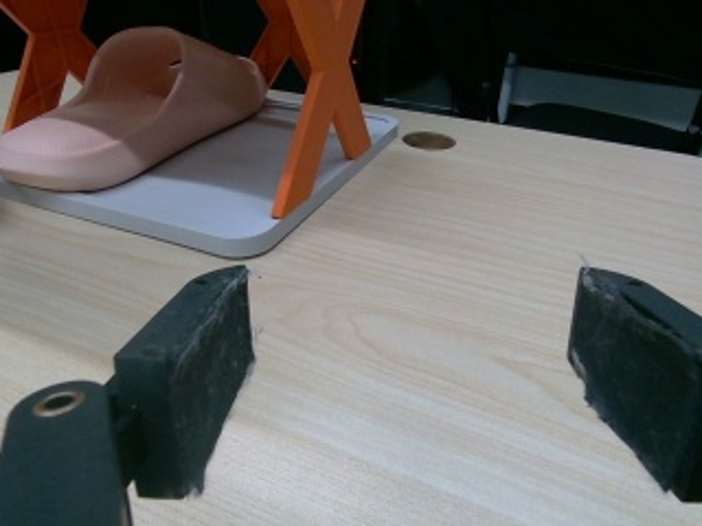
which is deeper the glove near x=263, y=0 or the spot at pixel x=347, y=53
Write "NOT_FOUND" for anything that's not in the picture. NOT_FOUND
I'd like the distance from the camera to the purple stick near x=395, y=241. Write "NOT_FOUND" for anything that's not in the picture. NOT_FOUND
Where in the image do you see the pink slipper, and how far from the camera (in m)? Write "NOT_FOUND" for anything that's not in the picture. x=128, y=99, 0.395 m
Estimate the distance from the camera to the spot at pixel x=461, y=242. It's roughly 0.291 m from the lens.
